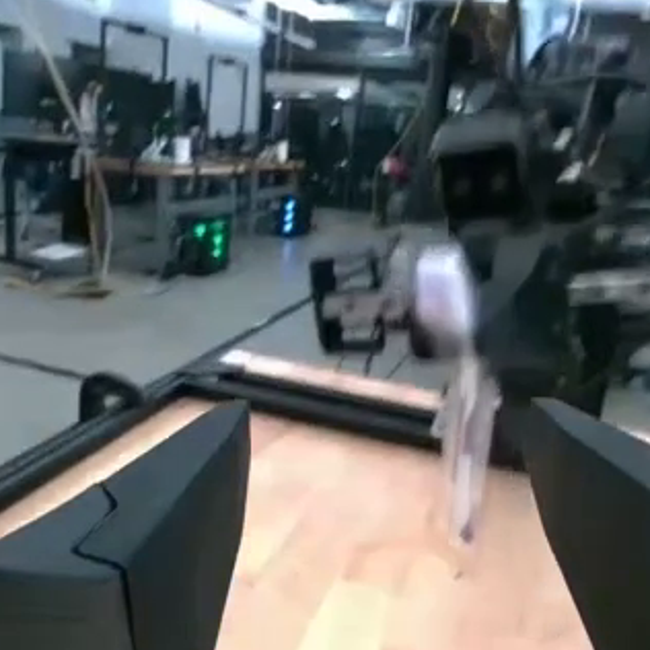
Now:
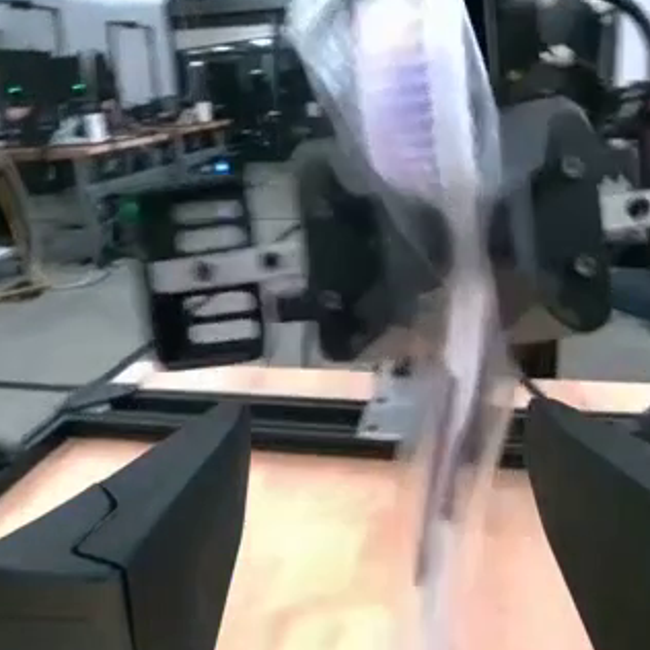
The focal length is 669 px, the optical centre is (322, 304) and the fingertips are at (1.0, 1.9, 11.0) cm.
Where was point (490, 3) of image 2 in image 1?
[589, 100]
